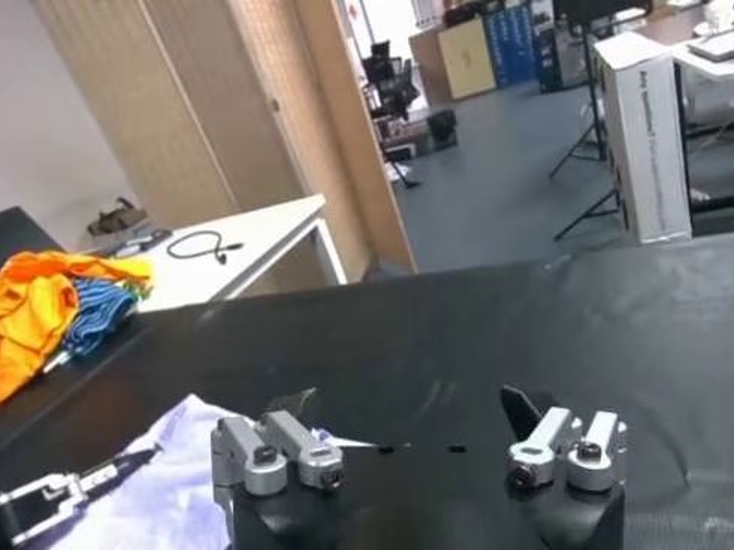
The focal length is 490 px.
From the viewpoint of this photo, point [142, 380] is 69.7 cm away.
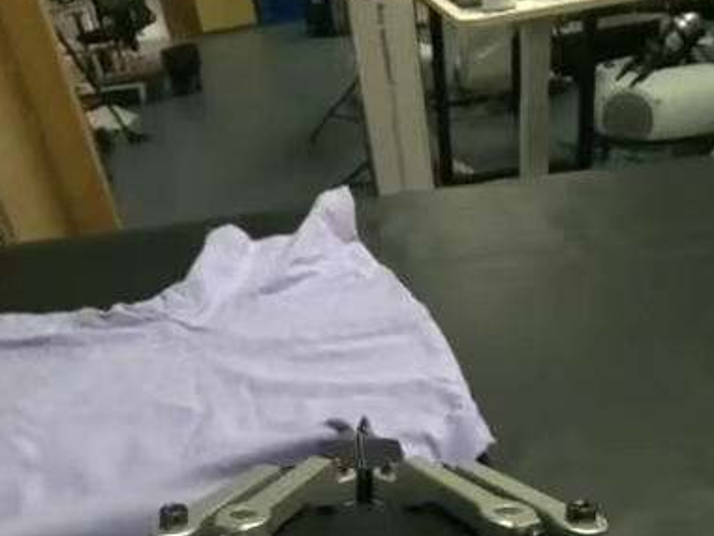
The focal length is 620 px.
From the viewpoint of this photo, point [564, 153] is 253.2 cm away.
